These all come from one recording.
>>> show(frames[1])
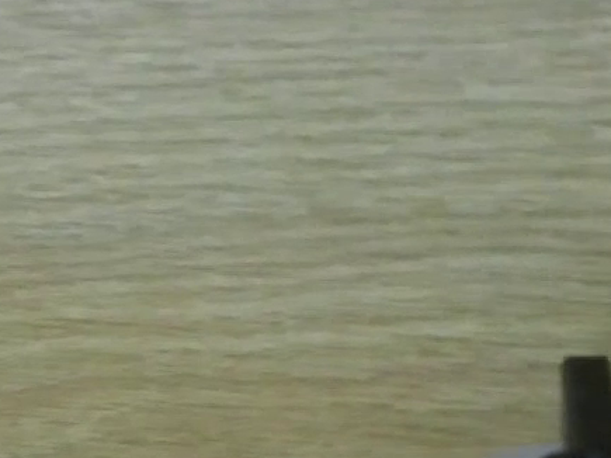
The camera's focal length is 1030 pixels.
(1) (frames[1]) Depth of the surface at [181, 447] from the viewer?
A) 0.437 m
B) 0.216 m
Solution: B
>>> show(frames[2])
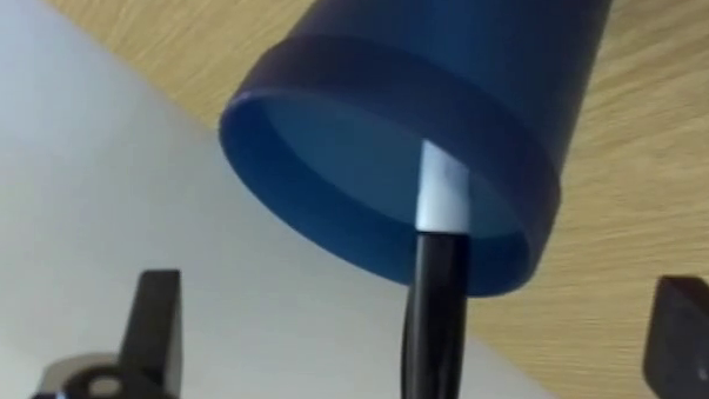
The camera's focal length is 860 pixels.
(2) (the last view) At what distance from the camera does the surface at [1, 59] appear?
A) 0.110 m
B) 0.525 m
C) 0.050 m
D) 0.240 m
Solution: B
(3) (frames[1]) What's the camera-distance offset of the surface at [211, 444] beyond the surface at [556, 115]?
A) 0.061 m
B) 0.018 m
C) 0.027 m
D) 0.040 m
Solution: D
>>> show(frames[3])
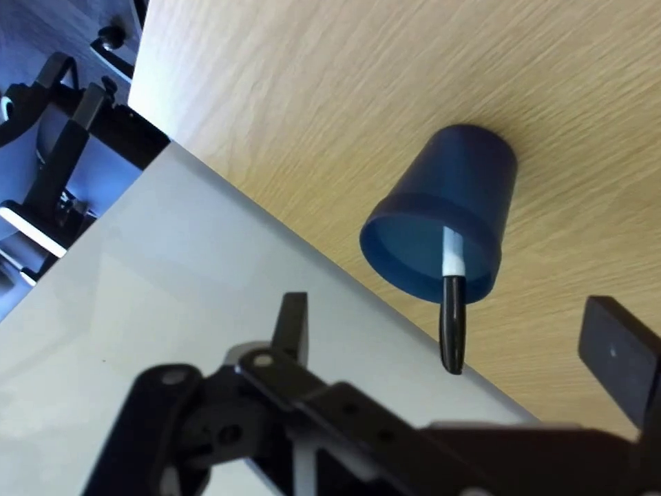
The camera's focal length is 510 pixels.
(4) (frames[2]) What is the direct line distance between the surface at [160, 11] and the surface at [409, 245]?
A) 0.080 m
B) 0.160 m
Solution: B
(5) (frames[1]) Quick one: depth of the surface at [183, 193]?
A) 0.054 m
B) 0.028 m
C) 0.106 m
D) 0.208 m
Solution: D
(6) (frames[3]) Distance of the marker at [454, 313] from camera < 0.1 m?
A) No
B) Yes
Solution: A
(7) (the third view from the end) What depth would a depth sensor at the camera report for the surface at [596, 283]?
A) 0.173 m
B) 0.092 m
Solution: A
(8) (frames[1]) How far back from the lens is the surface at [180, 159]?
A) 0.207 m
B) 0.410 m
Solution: A
